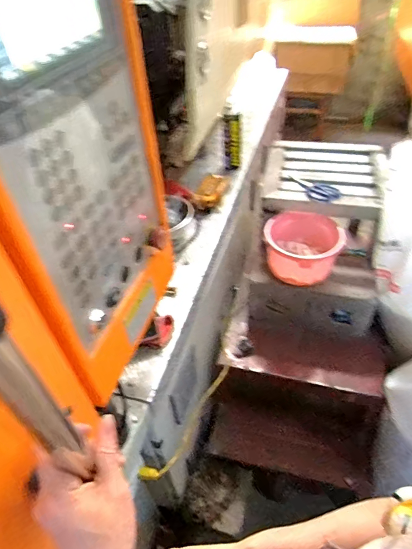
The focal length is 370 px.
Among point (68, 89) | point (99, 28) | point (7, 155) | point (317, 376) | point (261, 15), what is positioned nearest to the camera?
point (7, 155)

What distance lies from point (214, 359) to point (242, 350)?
0.116 metres

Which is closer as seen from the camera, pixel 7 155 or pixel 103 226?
pixel 7 155

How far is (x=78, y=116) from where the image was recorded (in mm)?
378

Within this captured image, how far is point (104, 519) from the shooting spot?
0.906ft

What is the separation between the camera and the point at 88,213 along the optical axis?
42.3 cm

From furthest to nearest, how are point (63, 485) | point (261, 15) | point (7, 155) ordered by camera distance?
point (261, 15) > point (7, 155) > point (63, 485)

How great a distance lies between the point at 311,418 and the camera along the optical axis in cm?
110.5

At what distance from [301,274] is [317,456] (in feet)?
1.816

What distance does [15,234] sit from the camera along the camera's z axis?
318 millimetres

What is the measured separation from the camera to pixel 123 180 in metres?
0.490

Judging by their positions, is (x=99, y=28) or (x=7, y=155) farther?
(x=99, y=28)

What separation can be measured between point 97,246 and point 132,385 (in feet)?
1.204

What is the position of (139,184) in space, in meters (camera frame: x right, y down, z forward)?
(-0.095, -0.129, 0.531)

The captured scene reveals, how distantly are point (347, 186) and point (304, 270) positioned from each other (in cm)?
38.4

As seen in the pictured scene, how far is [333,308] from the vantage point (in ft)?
3.587

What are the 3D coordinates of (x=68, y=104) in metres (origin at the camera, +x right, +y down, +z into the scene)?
(-0.134, -0.165, 0.361)

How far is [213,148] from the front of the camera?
1.260m

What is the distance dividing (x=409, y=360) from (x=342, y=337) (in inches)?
7.22

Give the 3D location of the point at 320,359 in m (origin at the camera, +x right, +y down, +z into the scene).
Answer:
(0.356, 0.263, 1.150)

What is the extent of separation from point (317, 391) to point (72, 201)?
36.21 inches

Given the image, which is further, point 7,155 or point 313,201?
point 313,201

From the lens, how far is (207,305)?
1195 mm
